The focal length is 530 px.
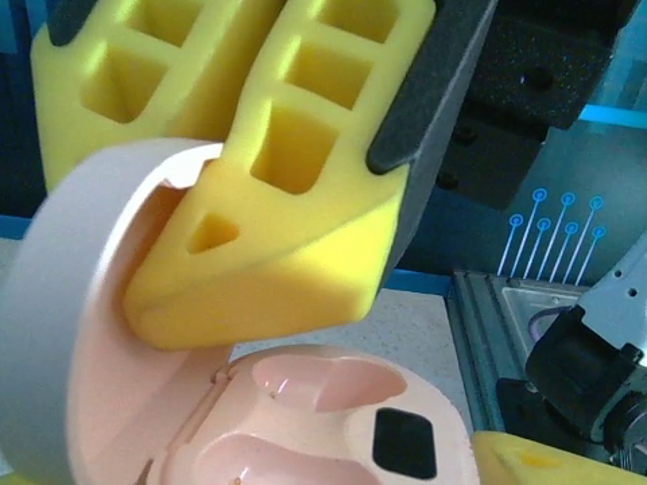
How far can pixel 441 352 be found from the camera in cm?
56.5

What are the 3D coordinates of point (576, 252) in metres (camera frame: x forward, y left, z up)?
(0.693, -0.335, -0.014)

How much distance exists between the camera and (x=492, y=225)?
682mm

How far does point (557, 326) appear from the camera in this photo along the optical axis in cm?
38.4

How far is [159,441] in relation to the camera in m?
0.062

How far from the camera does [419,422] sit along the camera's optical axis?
71 millimetres

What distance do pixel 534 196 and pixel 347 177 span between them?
0.653 m

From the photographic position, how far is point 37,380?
0.041 meters

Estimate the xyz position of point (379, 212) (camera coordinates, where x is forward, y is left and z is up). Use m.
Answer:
(0.062, -0.007, 0.004)

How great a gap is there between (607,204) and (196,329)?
2.314ft

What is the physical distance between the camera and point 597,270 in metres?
0.703

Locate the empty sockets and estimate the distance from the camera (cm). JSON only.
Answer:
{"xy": [324, 482], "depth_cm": 6.0}

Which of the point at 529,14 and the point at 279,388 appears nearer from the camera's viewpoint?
the point at 279,388

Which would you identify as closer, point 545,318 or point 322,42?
point 322,42

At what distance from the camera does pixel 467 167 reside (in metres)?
0.120

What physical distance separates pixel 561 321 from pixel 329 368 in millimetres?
349

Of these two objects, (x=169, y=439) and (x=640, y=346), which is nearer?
(x=169, y=439)
